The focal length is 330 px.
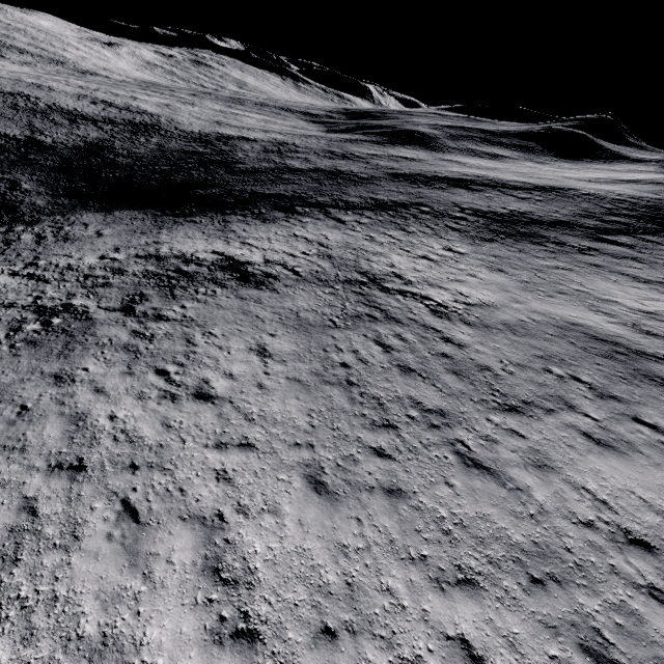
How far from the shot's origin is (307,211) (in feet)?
112

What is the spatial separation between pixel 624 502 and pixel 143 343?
53.4 ft

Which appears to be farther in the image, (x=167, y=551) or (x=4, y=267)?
(x=4, y=267)

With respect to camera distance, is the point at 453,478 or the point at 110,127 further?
the point at 110,127

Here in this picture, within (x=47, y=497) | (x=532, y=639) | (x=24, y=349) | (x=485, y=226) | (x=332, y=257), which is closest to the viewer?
(x=532, y=639)

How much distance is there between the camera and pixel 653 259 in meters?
24.7

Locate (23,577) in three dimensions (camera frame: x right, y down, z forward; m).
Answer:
(-5.76, 4.58, 6.20)

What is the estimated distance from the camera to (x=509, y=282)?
798 inches

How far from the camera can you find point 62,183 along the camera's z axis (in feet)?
139

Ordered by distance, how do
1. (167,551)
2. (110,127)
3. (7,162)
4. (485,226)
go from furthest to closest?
(110,127), (7,162), (485,226), (167,551)

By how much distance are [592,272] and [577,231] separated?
940cm

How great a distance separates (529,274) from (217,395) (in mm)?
20661

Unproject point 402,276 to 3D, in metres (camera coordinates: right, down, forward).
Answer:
(4.30, -3.41, 20.41)

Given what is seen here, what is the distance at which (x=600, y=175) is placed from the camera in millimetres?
59844

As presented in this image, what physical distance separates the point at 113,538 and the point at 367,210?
33382 mm

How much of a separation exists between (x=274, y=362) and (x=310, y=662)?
28.2 ft

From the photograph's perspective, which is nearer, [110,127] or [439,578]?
[439,578]

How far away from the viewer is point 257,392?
36.3 ft

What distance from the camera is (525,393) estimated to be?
11430mm

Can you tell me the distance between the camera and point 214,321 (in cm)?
1543

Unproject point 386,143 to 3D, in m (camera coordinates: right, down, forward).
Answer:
(12.85, -44.42, 78.31)

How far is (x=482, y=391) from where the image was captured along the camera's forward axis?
1145 cm

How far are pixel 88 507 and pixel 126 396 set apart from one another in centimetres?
400
